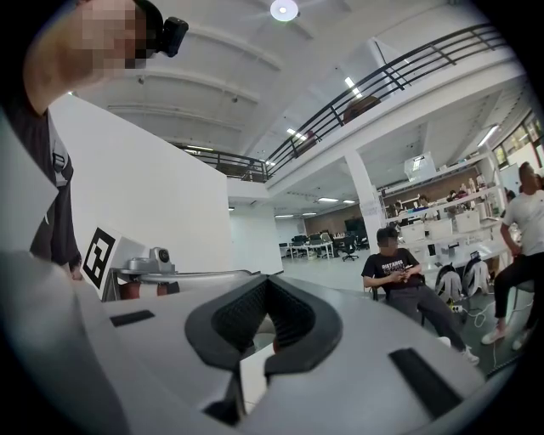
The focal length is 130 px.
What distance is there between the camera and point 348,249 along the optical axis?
433.1 cm

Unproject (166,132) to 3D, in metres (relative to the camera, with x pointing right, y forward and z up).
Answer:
(-4.361, 3.904, 3.464)

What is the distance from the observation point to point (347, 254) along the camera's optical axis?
4.854m

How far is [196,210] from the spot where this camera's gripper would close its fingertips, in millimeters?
1237

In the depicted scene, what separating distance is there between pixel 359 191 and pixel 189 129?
246.31 inches

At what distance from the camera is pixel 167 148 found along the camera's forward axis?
103.5cm

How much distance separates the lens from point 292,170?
2.778m

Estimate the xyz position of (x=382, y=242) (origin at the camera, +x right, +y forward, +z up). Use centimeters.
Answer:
(101.9, 94.3, -25.0)

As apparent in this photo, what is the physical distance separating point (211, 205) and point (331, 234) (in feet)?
16.848

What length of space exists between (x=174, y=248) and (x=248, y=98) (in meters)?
5.115

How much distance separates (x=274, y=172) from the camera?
391.0 cm

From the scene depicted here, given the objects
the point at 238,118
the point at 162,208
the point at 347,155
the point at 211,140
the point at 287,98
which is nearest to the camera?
the point at 162,208

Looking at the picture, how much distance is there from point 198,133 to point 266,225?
492.0cm

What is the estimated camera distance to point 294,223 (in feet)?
18.077

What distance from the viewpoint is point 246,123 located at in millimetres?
4627

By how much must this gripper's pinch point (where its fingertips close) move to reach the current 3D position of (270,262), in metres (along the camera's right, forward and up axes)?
(-0.005, 4.375, -1.674)

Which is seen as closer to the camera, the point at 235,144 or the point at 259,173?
the point at 259,173

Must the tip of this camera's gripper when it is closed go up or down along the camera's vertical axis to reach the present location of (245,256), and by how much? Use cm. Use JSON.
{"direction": "down", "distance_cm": 129.0}

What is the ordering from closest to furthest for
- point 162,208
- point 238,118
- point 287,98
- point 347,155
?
1. point 162,208
2. point 347,155
3. point 287,98
4. point 238,118

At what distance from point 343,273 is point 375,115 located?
11.758 feet

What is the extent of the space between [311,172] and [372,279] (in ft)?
7.053

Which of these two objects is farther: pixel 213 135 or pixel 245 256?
pixel 213 135

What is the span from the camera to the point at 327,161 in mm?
2156

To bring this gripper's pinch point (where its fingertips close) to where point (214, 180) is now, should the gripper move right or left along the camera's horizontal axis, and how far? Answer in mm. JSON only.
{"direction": "left", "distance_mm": 617}

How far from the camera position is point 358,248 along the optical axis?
513.6 cm

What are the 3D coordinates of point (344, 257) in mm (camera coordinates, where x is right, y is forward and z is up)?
(2783, 4353, -1615)
